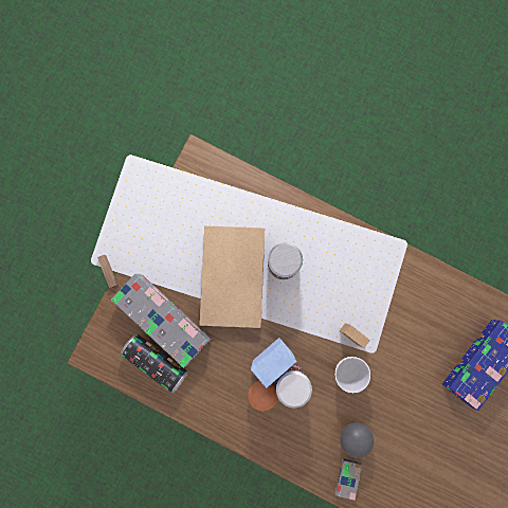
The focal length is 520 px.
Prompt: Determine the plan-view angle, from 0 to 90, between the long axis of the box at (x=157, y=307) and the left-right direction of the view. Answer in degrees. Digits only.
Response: 43

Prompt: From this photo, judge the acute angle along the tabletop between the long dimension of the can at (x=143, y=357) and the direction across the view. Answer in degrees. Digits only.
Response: 36

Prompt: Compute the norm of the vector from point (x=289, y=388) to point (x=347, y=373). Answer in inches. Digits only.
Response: 6.8

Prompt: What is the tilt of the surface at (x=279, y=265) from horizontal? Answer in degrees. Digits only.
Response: 0

